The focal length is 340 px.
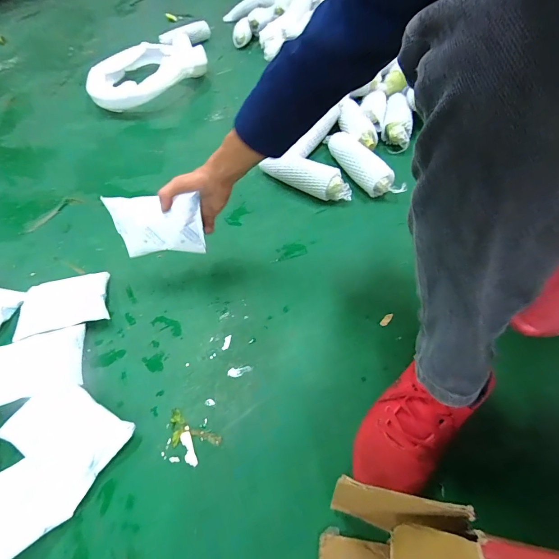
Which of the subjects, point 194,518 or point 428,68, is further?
point 194,518

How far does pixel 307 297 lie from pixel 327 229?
0.609 ft

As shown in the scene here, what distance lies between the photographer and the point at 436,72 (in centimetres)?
16.8

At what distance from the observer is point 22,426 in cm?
49.9

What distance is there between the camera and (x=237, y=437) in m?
0.496

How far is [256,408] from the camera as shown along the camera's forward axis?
52.2 centimetres

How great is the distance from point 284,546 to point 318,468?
0.316 ft

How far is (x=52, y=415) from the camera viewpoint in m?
0.514

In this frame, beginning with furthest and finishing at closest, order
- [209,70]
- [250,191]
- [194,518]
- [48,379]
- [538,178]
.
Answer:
[209,70]
[250,191]
[48,379]
[194,518]
[538,178]

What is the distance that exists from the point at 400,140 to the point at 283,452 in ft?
2.516

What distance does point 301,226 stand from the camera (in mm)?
754

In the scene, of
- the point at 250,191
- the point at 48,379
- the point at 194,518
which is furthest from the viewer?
the point at 250,191

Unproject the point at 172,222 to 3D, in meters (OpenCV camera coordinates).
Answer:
(-0.181, -0.096, 0.570)

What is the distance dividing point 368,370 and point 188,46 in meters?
1.252

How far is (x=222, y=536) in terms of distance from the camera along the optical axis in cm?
41.5

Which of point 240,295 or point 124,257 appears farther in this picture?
point 124,257

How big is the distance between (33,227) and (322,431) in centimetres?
81.8

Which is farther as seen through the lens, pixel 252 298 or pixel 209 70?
pixel 209 70

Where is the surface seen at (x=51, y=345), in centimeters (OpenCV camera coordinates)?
(-39.7, 11.5, 58.6)

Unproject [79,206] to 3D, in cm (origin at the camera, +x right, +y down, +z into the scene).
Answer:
(-50.5, -18.5, 84.9)

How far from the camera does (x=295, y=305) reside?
62.6 cm

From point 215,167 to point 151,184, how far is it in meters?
0.477

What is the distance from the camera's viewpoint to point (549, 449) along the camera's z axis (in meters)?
0.471
